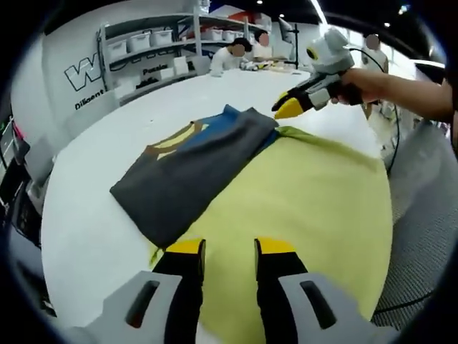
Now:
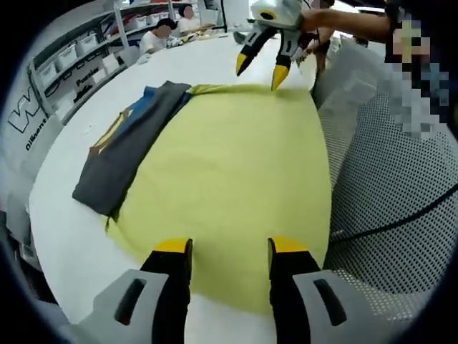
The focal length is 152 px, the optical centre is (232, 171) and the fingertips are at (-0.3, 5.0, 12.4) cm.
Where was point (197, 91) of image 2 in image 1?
[286, 132]
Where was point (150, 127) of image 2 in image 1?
[232, 155]
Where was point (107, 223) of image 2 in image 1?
[155, 254]
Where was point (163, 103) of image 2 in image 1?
[249, 132]
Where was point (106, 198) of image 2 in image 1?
[159, 221]
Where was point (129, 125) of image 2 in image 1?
[205, 142]
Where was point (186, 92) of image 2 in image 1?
[275, 129]
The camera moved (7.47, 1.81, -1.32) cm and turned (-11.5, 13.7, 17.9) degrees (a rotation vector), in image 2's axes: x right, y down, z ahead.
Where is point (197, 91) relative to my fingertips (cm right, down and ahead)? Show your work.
In image 1: (286, 132)
Lens distortion: too large to triangulate
Depth ≈ 27.4 cm
Right of the camera ≈ -7.1 cm
Down from the camera ≈ -16.4 cm
Offset = (right, down, depth) − fingertips = (-7.1, -16.4, 27.4) − (-0.3, 5.0, 12.4) = (-6.8, -21.4, 15.0) cm
Between the fingers? no
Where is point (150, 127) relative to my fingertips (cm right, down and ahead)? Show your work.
In image 1: (232, 155)
Lens distortion: too large to triangulate
Depth ≈ 22.8 cm
Right of the camera ≈ -14.2 cm
Down from the camera ≈ -7.7 cm
Offset = (right, down, depth) − fingertips = (-14.2, -7.7, 22.8) − (-0.3, 5.0, 12.4) = (-13.9, -12.7, 10.4) cm
Between the fingers? no
